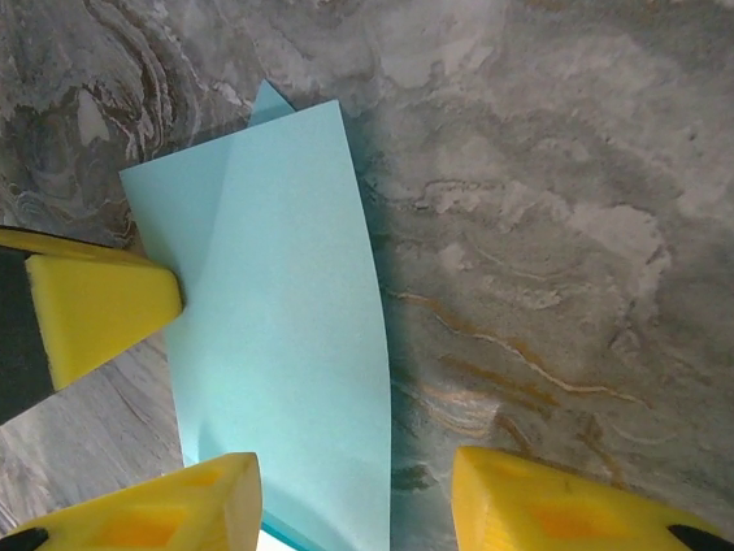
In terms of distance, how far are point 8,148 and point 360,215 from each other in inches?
8.08

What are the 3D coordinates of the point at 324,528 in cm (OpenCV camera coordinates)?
(-1.2, 6.9, 13.6)

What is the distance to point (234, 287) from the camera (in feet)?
0.44

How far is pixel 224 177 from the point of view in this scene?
0.13 meters

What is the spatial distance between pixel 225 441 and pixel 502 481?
106mm

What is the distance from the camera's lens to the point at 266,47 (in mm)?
109

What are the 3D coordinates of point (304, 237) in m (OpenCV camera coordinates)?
(-0.014, -0.009, 0.114)

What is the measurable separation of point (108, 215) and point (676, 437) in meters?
0.17

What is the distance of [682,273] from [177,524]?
7.8 centimetres

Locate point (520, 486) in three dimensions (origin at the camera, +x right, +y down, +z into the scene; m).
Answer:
(0.022, 0.031, 0.074)

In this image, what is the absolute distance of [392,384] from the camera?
11.0 centimetres

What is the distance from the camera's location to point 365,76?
0.10 m

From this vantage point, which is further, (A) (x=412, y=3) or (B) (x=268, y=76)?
(B) (x=268, y=76)

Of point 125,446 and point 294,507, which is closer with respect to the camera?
point 294,507

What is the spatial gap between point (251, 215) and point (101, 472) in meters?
0.20

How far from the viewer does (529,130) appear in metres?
0.08

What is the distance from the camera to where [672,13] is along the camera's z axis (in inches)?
2.54

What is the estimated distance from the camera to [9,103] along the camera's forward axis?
0.21 metres

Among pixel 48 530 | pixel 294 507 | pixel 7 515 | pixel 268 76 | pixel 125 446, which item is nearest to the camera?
pixel 48 530

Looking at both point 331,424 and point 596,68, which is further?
point 331,424

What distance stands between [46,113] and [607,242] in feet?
0.66

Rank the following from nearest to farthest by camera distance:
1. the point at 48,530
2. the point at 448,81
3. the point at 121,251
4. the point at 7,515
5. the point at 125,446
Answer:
the point at 48,530 < the point at 448,81 < the point at 121,251 < the point at 125,446 < the point at 7,515

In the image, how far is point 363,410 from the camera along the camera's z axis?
0.12 meters
